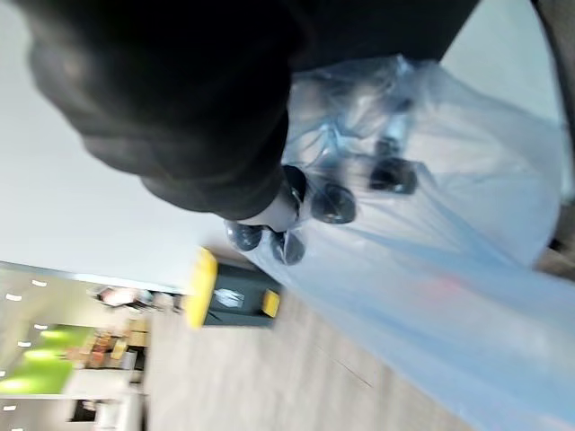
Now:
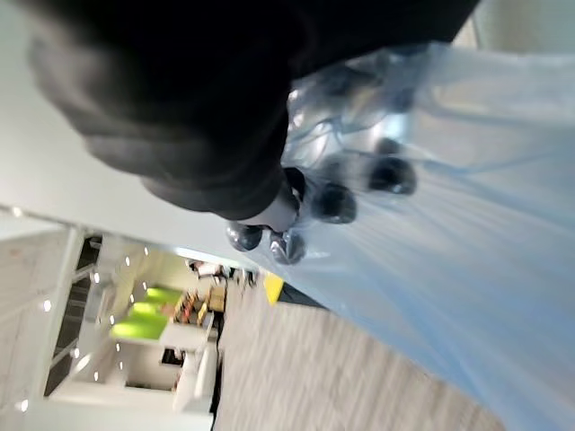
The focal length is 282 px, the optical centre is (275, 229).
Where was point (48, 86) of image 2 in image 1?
on the gripper
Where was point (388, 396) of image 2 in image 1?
[333, 417]
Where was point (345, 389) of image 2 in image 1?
[287, 417]
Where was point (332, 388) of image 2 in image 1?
[273, 418]
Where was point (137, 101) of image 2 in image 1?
on the gripper
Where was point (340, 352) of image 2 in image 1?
[278, 375]
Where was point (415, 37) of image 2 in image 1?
on the gripper
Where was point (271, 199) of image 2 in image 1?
on the gripper
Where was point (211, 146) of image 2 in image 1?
on the gripper
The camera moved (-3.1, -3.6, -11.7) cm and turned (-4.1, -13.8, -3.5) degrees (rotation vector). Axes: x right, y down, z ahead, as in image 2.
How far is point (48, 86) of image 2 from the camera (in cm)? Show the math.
In image 1: it moves with the camera, so can't triangulate
Depth by eye ≈ 4.4 cm
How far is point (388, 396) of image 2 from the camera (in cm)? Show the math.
In image 1: (333, 417)
Lens distortion: small
Without the rotation = (333, 417) rotated by (4.1, 13.8, 3.5) degrees = (393, 407)
Parallax in y = 407 - 396 = 11 px
Pixels from centre = 407 - 229 = 178 px
Depth = (focal length * move down - pixels from centre * move ahead) / parallax = (282 * (-3.6) - 178 * (-11.7)) / 11 = (-1015.2 - (-2082.6)) / 11 = 1067.4 / 11 = 97.0 cm
